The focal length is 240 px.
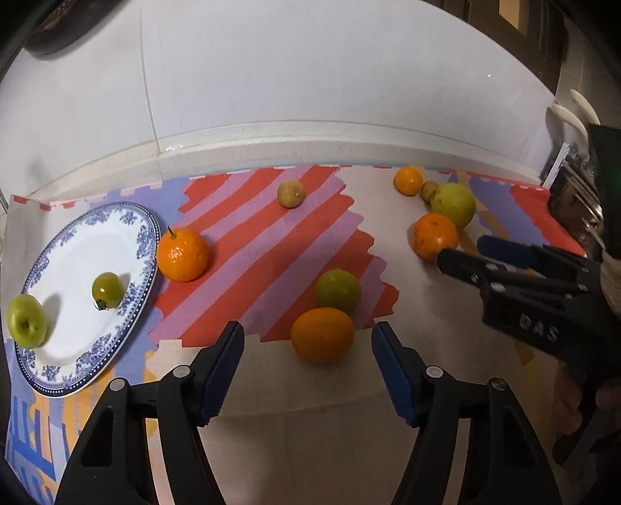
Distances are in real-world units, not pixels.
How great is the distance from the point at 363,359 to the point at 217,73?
0.282m

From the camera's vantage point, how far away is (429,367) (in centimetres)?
7.2

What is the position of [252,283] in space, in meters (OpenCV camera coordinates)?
(-0.039, 0.014, 0.168)

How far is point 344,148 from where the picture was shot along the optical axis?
25.2 centimetres

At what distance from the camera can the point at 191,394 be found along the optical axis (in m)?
0.063

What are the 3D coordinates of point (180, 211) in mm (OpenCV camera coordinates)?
(-129, -54, 215)

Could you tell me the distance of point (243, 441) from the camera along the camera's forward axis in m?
0.101

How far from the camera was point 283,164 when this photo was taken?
0.255 m

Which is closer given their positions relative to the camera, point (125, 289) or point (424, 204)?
point (125, 289)

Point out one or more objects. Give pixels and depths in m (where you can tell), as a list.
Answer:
- orange (322, 335): 0.121 m
- small green fruit (106, 289): 0.128 m
- blue-rimmed white plate (128, 319): 0.127 m
- striped mat (271, 249): 0.189 m
- small brownish fruit (290, 193): 0.208 m
- green apple (26, 319)

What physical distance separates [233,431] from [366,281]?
136mm

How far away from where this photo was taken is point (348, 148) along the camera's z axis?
0.829 ft

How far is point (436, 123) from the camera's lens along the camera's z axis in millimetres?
246

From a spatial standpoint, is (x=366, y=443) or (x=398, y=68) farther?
(x=398, y=68)

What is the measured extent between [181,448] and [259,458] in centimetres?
8.0

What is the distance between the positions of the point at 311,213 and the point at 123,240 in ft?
0.613

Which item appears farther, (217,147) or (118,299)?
(217,147)

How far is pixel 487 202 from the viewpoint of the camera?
0.271 meters
